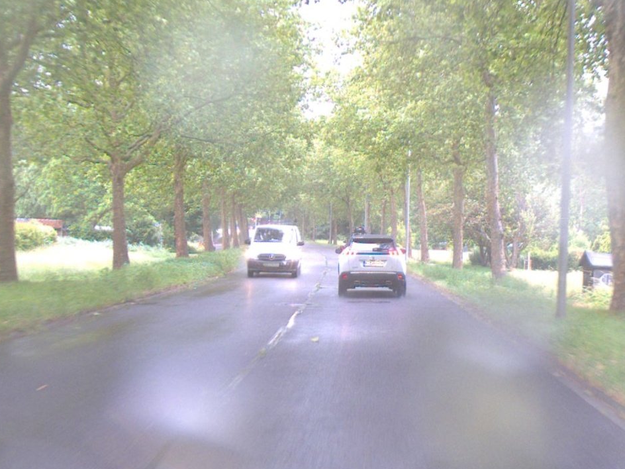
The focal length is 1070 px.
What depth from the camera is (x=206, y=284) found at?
34550 millimetres

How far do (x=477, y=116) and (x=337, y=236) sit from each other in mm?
15010

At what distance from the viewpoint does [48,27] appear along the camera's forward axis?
1080 inches

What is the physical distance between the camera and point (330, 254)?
26.8m

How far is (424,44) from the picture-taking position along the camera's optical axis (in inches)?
1461

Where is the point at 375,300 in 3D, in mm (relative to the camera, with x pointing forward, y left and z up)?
(26278, -1556, -1546)

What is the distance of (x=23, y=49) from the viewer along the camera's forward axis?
89.8ft

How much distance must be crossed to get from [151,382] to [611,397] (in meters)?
4.71

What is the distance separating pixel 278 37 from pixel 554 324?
27847 mm

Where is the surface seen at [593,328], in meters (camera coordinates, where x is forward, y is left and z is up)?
(15.68, -4.19, -1.33)

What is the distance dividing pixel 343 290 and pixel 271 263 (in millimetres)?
13701

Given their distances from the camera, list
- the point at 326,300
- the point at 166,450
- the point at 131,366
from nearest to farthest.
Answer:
the point at 166,450 → the point at 131,366 → the point at 326,300

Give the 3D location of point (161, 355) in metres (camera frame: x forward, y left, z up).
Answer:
(13.81, 1.91, -1.46)

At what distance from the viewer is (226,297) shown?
88.0 feet

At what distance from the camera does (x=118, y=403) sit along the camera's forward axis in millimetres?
9916

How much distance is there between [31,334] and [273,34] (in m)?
26.4

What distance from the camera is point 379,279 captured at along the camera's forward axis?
26.7 m

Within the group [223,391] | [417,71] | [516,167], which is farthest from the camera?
[516,167]

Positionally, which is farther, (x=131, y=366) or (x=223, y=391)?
(x=131, y=366)

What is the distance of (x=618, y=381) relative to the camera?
415 inches

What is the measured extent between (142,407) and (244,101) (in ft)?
106

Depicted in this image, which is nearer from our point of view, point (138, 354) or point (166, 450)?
point (166, 450)

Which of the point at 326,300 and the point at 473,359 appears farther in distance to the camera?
the point at 326,300
